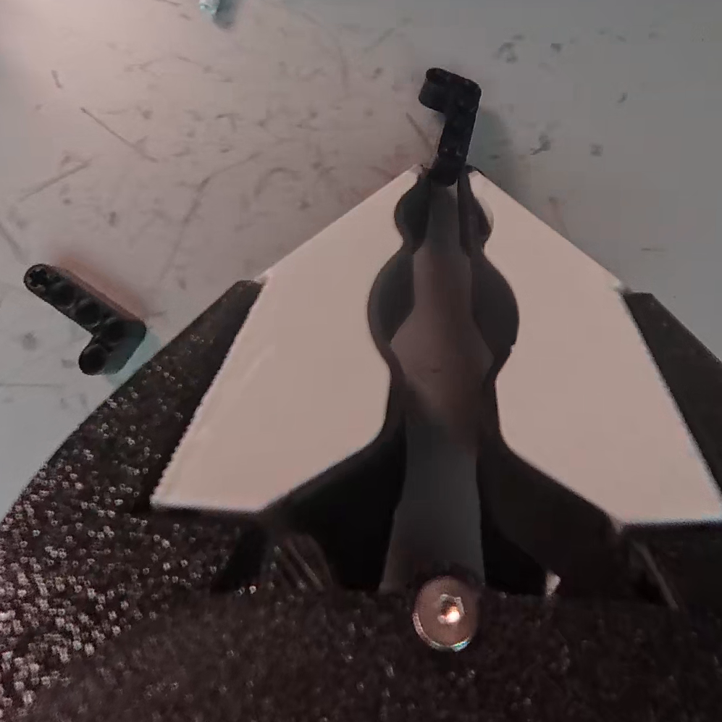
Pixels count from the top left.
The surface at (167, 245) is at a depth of 6.2 in.
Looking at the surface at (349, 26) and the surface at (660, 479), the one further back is the surface at (349, 26).
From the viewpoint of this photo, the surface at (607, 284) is 3.6 in away.
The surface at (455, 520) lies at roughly 5.8 in from the camera.
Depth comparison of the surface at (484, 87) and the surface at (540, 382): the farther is the surface at (484, 87).
